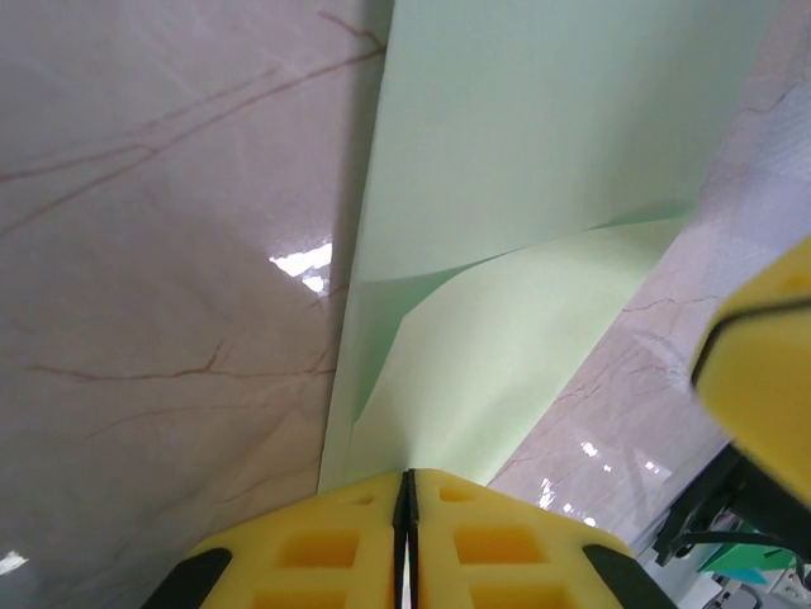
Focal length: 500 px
1. Need the left-right offset of the paper sheet seen at (545, 121) wrt the fingertips. Reply in plain English.
Laterally, the paper sheet seen at (545, 121) lies away from the gripper tips by 21 mm to the right.
